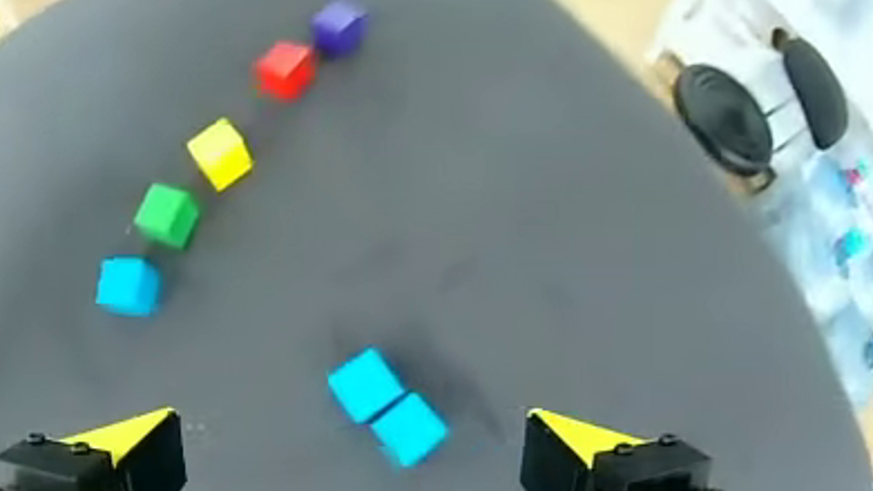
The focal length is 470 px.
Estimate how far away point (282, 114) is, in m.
0.349
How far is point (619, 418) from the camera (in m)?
0.264
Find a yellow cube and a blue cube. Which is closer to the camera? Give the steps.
Yellow cube: pixel (217, 150), depth ≈ 30.5 cm
Blue cube: pixel (362, 384), depth ≈ 24.9 cm
Depths: 24.9 < 30.5
Answer: blue cube
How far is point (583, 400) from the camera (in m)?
0.270
